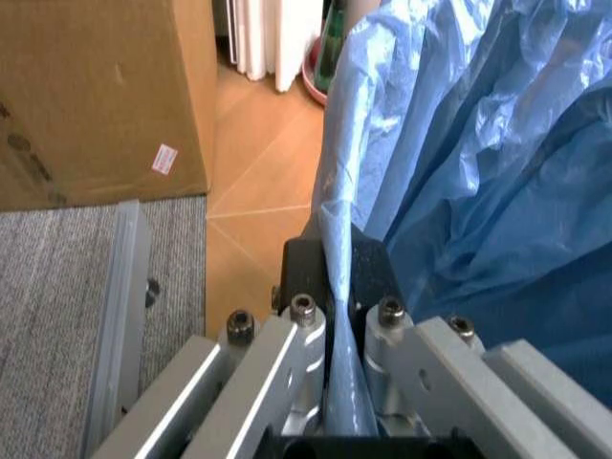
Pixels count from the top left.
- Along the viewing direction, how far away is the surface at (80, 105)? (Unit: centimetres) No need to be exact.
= 44
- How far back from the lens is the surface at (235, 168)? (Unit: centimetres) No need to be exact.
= 64
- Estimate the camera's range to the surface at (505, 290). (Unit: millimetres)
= 229
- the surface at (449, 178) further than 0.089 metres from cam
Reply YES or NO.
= YES.
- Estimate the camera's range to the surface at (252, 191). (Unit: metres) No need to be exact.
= 0.61
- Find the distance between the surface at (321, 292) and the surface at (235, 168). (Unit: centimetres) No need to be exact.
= 57
